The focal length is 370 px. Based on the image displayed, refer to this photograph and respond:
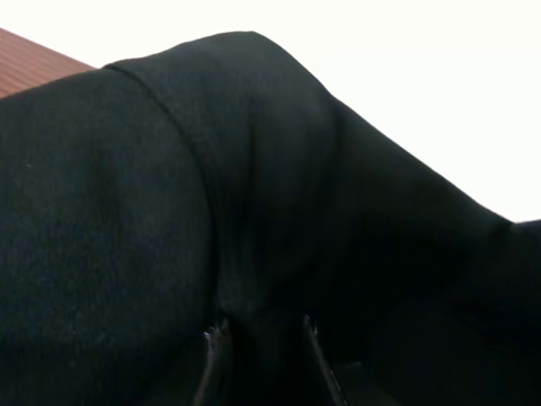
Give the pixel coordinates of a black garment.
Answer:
[73,226]

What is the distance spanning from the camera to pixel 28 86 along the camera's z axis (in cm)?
23.4

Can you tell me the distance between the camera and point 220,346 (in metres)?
0.070

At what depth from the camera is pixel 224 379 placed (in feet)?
0.203

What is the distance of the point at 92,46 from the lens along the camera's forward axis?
0.239 meters

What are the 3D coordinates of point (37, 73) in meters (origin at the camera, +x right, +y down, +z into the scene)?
(-0.157, -0.087, 0.244)

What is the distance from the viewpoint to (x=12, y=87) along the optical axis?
0.232 metres

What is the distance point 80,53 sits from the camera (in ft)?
0.817

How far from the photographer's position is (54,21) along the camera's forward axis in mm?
240

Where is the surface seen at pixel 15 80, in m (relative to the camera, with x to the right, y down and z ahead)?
(-0.168, -0.081, 0.238)

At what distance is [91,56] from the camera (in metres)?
0.245
